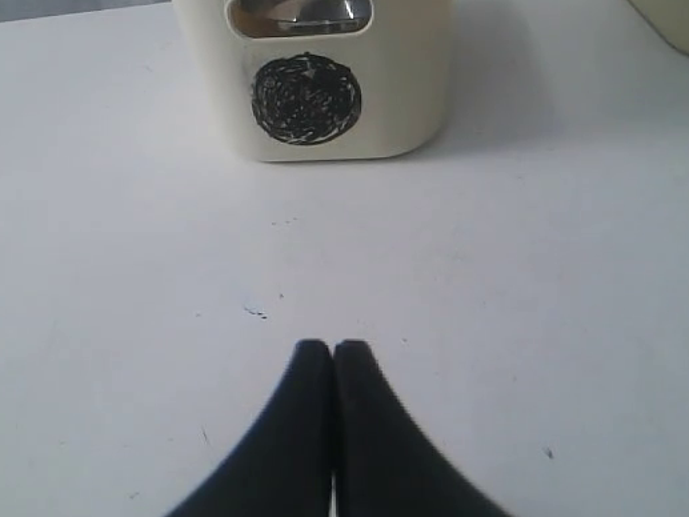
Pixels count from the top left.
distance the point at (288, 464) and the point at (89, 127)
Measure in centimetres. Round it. My estimate is 47 cm.
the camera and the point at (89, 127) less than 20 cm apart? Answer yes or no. No.
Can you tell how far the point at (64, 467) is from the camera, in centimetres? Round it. I'd say 28 cm.
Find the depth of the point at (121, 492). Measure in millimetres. It's 267 mm away.
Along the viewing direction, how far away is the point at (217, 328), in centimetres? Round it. Around 33 cm.
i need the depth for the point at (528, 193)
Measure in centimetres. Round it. Its depth is about 38 cm.
